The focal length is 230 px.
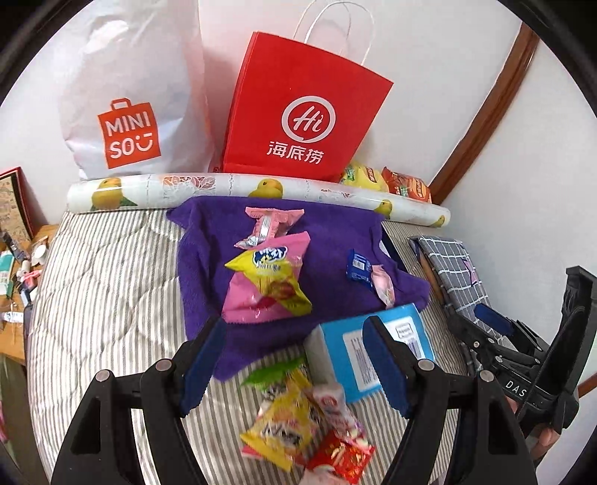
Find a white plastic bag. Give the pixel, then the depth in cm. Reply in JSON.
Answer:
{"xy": [130, 112], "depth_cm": 18.8}

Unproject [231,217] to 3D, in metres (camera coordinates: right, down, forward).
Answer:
(-0.092, -0.061, 0.322)

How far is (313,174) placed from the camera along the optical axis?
0.40 m

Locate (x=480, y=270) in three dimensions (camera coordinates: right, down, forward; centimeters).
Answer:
(59.8, 3.6, 55.6)

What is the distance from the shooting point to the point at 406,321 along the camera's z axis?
0.852 ft

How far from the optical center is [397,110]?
435 millimetres

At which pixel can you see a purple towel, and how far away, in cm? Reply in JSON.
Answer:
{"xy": [209, 261], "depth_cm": 26.6}

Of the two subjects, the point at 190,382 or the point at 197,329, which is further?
the point at 197,329

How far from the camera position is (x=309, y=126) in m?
0.31

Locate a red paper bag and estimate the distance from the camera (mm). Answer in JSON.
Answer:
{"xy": [302, 119], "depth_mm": 301}

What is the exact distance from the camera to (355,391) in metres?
0.19

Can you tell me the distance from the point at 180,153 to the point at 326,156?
0.789ft

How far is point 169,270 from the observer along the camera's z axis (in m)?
0.26

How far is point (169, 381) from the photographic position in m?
0.06

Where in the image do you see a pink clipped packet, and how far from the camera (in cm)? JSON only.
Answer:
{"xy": [274, 224], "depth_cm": 28.0}

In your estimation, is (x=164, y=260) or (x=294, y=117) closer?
(x=164, y=260)

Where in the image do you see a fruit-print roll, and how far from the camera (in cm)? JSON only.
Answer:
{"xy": [224, 188], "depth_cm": 30.8}

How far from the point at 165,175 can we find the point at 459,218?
825 millimetres

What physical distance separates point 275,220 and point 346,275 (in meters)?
0.14

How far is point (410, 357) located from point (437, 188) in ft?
2.61

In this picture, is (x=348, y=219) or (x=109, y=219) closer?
(x=109, y=219)

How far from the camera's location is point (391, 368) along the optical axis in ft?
0.25

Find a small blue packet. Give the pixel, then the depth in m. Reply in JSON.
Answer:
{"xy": [358, 266], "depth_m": 0.343}
